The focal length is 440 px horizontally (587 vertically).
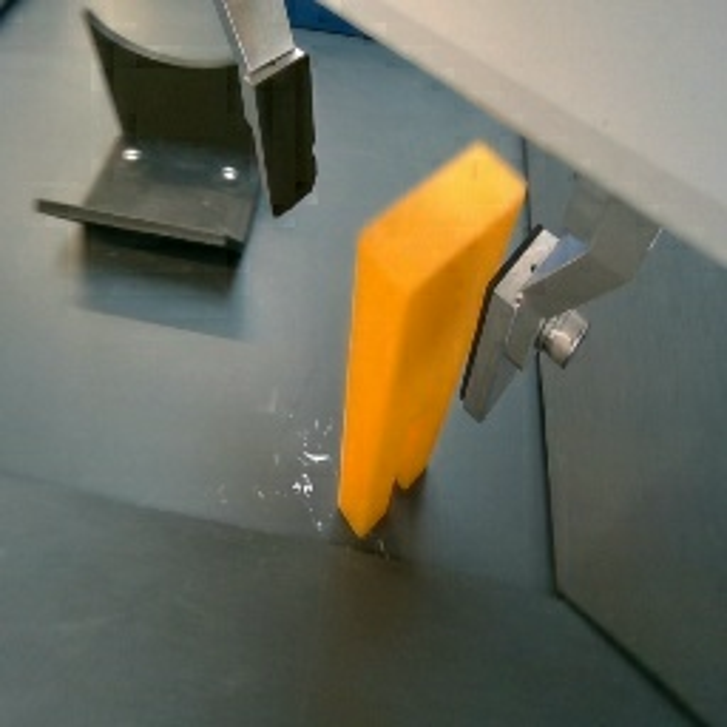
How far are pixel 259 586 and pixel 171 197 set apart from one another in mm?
229

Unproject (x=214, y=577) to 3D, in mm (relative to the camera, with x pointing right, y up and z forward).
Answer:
(-60, -69, 188)

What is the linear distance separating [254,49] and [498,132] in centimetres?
31.1

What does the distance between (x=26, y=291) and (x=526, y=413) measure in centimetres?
32.7

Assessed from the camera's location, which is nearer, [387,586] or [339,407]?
[387,586]

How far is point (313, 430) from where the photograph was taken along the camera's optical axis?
260mm

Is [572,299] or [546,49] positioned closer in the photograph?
[546,49]

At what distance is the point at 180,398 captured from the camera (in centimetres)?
26.2

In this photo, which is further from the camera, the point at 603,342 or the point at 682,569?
the point at 603,342

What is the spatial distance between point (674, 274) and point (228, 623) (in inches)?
10.07

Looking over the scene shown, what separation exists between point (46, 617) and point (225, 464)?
0.102 m

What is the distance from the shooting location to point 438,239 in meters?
0.119

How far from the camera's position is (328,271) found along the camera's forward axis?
31.1 centimetres

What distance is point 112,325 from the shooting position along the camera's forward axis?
28.1 cm

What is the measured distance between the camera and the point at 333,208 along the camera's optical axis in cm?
33.7

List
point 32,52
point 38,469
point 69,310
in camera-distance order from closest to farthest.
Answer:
point 38,469
point 69,310
point 32,52

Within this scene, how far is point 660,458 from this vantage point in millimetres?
209

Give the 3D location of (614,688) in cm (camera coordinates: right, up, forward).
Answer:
(10.3, -9.7, 17.5)

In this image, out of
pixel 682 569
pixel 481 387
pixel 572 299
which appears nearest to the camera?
pixel 572 299

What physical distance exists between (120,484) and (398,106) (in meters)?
0.320

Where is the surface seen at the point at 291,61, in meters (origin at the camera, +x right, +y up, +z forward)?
(-0.020, 0.071, 0.138)

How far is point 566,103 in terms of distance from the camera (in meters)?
0.068

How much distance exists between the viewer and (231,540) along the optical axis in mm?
212
